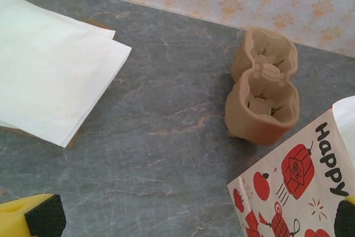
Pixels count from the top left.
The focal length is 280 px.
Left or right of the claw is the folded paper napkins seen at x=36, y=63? Should be left.
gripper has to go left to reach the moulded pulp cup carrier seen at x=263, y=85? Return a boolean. False
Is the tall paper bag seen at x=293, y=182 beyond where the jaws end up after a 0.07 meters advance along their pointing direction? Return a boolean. True
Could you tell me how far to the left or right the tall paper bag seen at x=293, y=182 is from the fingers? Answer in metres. Close to 0.100 meters to the right.
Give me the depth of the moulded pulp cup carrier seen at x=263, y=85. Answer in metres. Roughly 0.485 meters from the viewpoint.
